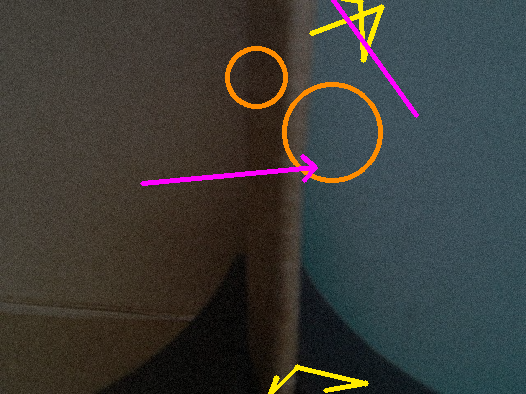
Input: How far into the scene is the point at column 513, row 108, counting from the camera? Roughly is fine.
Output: Estimated at 27 cm.
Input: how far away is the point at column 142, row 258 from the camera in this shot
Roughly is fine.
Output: Maybe 19 cm.
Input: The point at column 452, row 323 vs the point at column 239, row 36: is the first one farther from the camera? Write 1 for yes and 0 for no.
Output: 1
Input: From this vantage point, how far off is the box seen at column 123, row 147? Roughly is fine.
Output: Its depth is about 18 cm.
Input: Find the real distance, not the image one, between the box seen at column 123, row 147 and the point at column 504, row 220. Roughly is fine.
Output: Estimated: 24 cm.
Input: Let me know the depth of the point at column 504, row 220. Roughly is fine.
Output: The point at column 504, row 220 sits about 27 cm away.
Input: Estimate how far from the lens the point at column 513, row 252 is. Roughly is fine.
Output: That's 27 cm.
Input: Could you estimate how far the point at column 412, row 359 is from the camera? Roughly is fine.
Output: 27 cm, roughly.
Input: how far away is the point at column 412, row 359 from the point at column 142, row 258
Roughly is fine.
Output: My estimate is 19 cm.
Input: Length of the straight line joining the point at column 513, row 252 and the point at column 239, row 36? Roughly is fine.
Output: Around 22 cm, point to point.
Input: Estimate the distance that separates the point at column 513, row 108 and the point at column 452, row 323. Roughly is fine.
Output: Approximately 15 cm.
